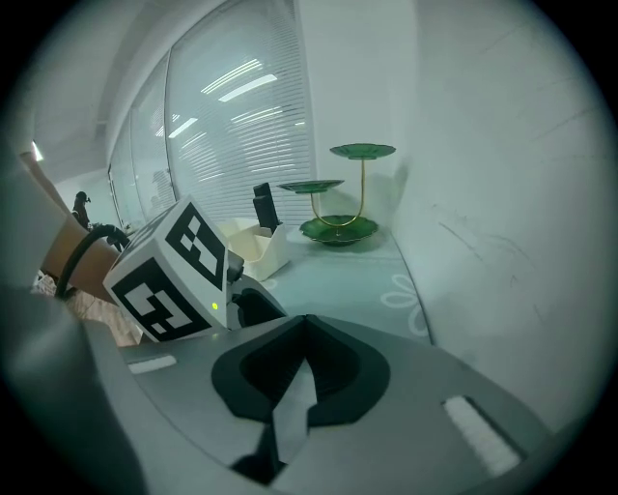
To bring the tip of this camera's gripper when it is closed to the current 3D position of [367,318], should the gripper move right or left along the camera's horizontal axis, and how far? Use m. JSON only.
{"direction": "right", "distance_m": 0.099}

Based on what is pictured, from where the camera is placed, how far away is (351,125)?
1.361ft

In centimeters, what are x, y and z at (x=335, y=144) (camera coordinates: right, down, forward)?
(9.9, -36.3, 46.2)

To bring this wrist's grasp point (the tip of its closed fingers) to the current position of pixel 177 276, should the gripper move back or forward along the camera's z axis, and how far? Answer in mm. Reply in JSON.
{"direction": "back", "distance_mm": 48}

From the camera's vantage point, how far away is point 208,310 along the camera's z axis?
67 millimetres

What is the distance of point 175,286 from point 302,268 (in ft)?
0.964

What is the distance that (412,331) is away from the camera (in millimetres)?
166

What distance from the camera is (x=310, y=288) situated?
28.0cm

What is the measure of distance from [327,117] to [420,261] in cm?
54.5

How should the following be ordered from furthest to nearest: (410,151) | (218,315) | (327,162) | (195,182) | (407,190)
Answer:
(195,182) → (327,162) → (407,190) → (410,151) → (218,315)

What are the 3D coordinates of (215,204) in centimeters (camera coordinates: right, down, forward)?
(-56.6, -24.7, 78.8)

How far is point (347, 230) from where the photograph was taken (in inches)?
18.68

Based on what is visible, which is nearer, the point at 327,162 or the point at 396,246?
the point at 396,246

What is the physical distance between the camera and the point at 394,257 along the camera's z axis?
34.1 centimetres

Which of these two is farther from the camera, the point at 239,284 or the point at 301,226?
the point at 301,226

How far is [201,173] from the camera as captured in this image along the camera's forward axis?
0.721 metres

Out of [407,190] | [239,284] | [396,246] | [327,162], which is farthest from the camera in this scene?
[327,162]

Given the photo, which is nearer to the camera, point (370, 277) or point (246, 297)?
point (246, 297)

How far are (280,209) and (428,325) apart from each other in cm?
66.9

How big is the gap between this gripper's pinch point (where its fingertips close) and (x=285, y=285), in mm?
196

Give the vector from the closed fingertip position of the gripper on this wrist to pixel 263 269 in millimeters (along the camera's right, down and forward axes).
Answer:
(-91, 0, 198)

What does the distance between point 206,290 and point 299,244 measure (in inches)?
15.84

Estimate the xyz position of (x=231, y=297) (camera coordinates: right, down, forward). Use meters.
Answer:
(-0.079, 0.054, 0.135)

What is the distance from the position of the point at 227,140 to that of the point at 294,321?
866 mm

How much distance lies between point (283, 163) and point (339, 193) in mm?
279

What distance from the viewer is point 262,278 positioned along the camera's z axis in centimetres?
31.2

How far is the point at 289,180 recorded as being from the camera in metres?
0.605
